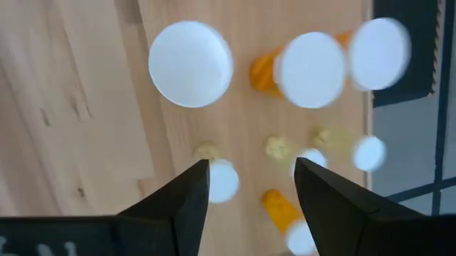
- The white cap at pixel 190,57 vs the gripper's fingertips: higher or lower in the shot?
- higher
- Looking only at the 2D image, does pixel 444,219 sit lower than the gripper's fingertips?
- yes
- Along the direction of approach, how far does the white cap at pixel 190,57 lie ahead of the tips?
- 3.0 centimeters
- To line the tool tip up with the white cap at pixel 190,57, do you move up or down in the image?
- up
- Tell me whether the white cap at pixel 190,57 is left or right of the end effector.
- left
